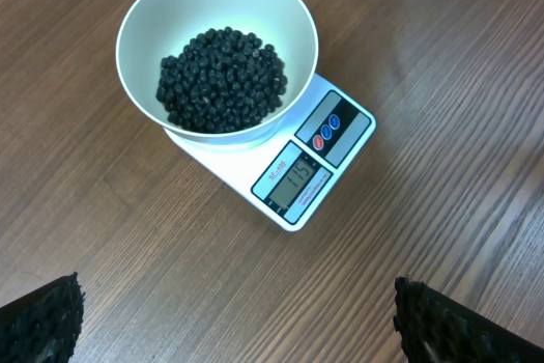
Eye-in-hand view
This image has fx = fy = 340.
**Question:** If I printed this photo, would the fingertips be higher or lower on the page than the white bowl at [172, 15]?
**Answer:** lower

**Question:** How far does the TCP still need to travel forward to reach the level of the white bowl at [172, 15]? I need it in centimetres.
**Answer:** 29 centimetres

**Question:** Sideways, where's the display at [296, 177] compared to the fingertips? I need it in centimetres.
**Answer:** 5 centimetres right

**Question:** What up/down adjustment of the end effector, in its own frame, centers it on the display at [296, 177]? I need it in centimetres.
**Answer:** 8 centimetres down

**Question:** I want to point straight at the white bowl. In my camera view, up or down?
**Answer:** up

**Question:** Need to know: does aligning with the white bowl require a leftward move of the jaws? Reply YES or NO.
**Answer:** YES

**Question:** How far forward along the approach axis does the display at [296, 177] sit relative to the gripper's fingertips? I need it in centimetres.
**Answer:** 23 centimetres

